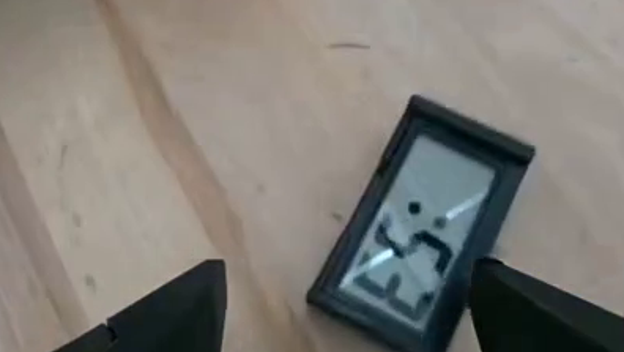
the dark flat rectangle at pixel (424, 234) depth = 13 cm
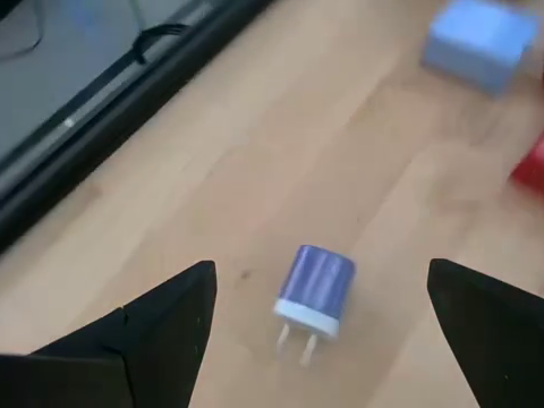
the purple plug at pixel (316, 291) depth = 16 cm
